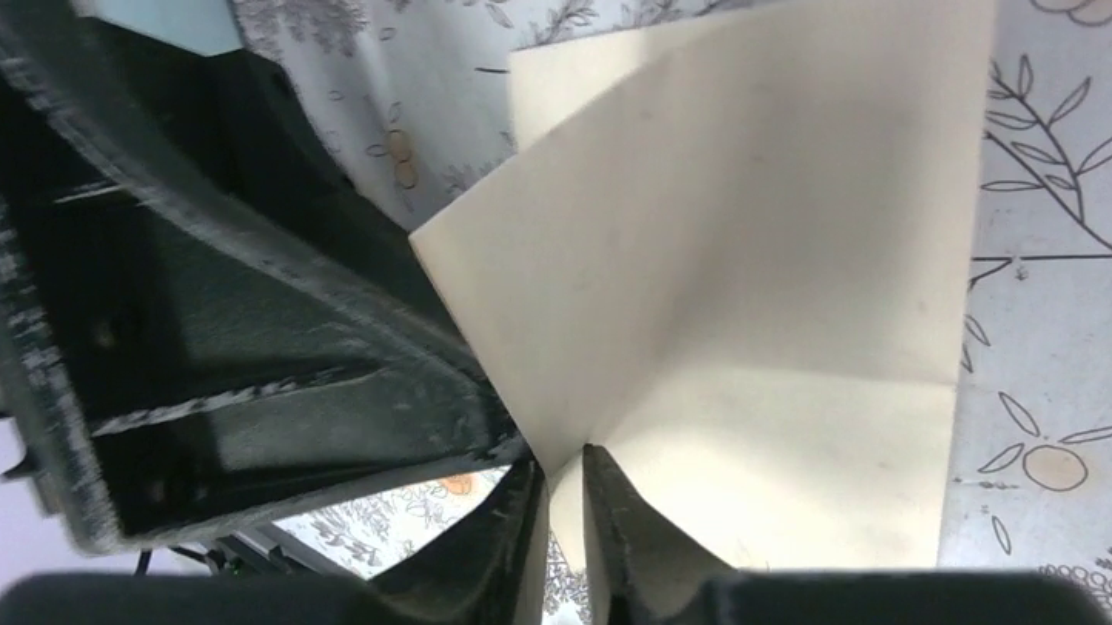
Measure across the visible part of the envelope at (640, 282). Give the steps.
True span ≈ 9.1 cm
Endpoints: (433, 281), (964, 285)
Span in pixels = √((964 − 433)² + (285 − 281)²) = 531 px
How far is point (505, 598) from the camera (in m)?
0.09
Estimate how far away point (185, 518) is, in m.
0.12
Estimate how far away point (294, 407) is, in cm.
12.7
